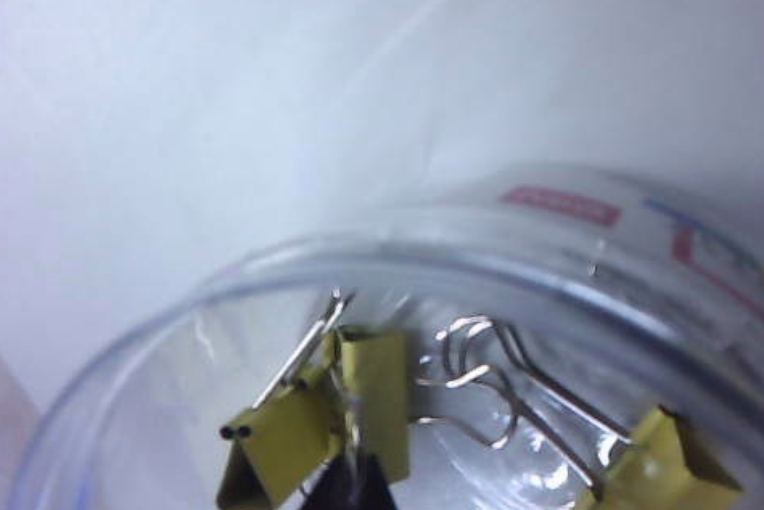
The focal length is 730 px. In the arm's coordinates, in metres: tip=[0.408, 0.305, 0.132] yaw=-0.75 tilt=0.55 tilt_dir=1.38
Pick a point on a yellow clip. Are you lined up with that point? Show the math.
Yellow clip: at (282, 440)
Where the gripper would land: (448, 371)
Error right in the image ≈ -0.023 m
Error up in the image ≈ -0.009 m
Image right, in the arm's axes = (cos(yaw), sin(yaw)) = (cos(-0.75), sin(-0.75)) = (0.732, -0.682)
Image up, in the arm's axes = (-sin(yaw), cos(yaw)) = (0.682, 0.732)
Move = error right × image right + error up × image up = -0.023 × (0.732, -0.682) + (-0.009) × (0.682, 0.732) = (-0.023, 0.009) m
New position = tip + move = (0.408, 0.305) + (-0.023, 0.009) = (0.385, 0.314) m
Length of the move = √((-0.023)² + 0.009²) = 0.025 m
Lined up (within 0.02 m)? 0.025 ≥ 0.02, so no
